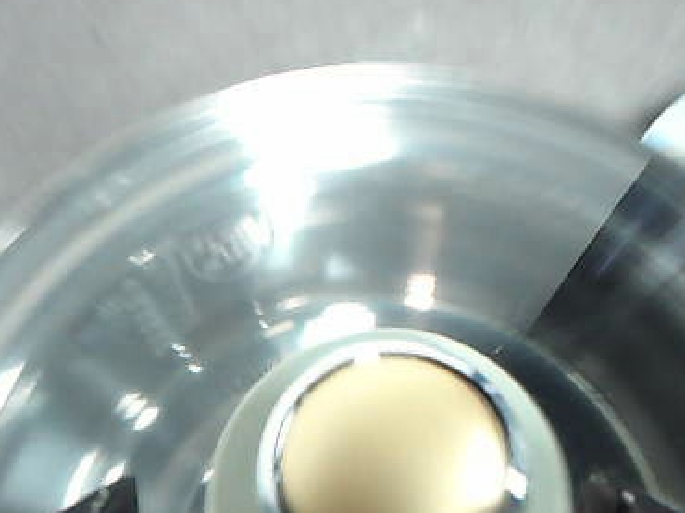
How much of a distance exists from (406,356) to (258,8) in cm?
31.3

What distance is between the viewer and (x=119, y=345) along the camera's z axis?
0.765 ft

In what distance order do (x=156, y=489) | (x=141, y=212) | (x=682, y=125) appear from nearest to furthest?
(x=141, y=212) < (x=156, y=489) < (x=682, y=125)

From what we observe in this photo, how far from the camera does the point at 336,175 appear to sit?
0.757 feet

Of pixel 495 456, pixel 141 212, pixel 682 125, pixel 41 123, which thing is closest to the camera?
pixel 495 456

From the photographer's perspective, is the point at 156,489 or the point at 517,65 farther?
the point at 517,65

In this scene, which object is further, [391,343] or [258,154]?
[258,154]

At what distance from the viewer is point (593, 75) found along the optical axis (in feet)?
1.305

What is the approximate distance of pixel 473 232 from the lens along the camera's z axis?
236 mm

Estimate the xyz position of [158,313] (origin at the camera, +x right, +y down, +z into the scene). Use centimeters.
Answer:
(-5.2, 1.6, 23.7)

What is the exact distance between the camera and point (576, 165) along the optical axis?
21.8cm

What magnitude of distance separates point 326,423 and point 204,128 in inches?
4.38

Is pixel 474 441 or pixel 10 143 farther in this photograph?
pixel 10 143

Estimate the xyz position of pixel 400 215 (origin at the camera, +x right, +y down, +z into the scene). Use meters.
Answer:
(0.016, -0.011, 0.237)

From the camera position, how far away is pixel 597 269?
227mm

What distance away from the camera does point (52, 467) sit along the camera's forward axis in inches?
8.88

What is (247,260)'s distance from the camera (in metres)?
0.242

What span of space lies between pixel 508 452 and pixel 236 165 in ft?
0.401

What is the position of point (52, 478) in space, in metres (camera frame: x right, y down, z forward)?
(-0.078, 0.060, 0.226)

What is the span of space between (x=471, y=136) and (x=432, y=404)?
0.106 meters

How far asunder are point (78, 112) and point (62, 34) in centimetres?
4.5

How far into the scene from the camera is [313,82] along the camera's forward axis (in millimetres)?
224
